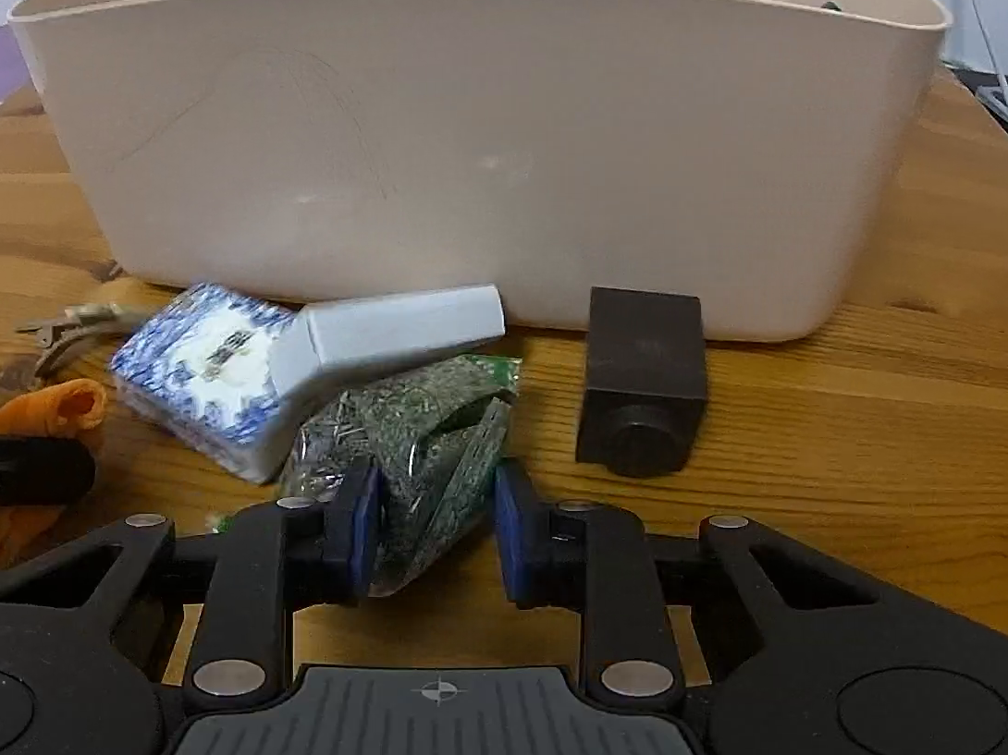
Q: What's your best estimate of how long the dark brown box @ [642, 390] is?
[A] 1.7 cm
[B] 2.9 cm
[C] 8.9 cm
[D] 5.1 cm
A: [D]
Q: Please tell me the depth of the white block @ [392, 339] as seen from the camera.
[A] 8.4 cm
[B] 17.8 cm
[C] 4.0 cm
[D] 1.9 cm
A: [B]
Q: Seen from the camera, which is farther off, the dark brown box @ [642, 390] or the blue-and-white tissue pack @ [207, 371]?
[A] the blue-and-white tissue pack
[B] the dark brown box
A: [A]
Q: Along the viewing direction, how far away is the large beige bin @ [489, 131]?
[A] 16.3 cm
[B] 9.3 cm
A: [A]
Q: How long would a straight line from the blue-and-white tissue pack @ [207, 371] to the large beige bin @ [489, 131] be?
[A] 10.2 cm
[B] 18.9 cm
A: [A]
